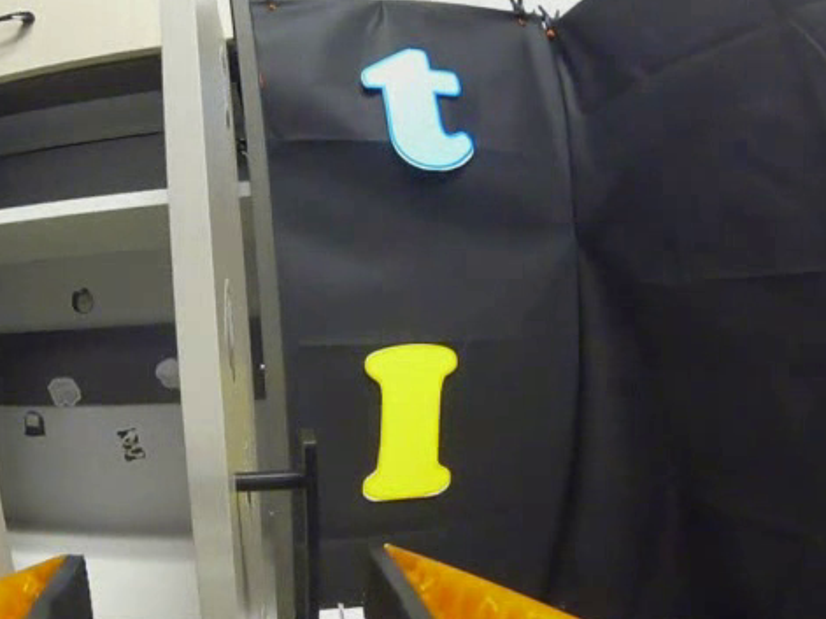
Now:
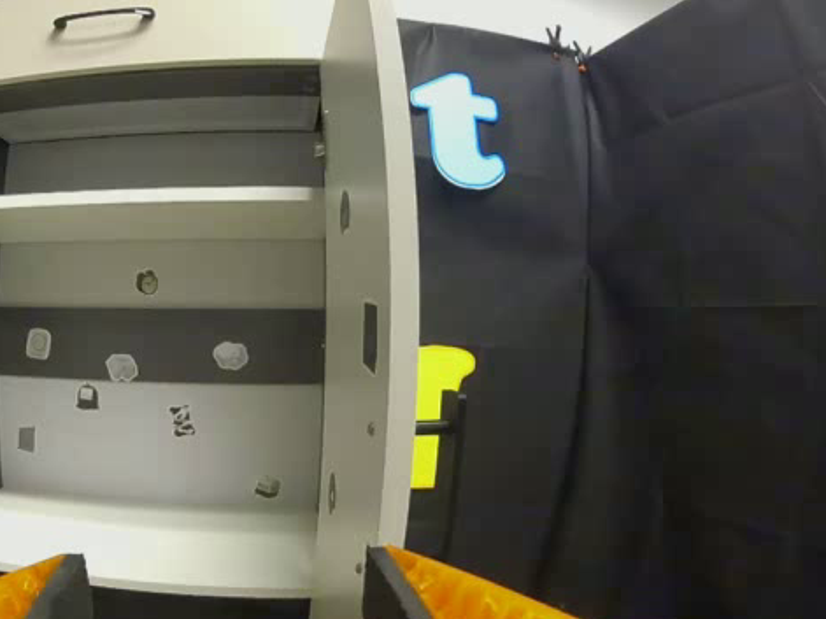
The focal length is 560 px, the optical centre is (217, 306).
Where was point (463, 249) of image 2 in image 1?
[435, 237]
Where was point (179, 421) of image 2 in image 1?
[128, 445]
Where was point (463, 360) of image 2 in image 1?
[444, 357]
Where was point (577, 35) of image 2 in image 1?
[542, 0]
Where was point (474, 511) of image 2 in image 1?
[470, 516]
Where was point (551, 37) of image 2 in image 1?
[514, 4]
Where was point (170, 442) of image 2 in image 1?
[121, 468]
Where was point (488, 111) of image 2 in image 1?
[449, 86]
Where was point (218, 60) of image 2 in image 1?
[97, 56]
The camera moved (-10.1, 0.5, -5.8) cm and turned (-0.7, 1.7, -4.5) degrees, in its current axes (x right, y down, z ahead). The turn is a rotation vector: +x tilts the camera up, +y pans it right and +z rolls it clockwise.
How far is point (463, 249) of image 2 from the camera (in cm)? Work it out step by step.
Match in image 1: (435, 237)
Lens distortion: too large to triangulate
Estimated depth ≈ 86.7 cm
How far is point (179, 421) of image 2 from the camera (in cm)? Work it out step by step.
Match in image 1: (128, 445)
Lens distortion: too large to triangulate
Estimated depth ≈ 78.2 cm
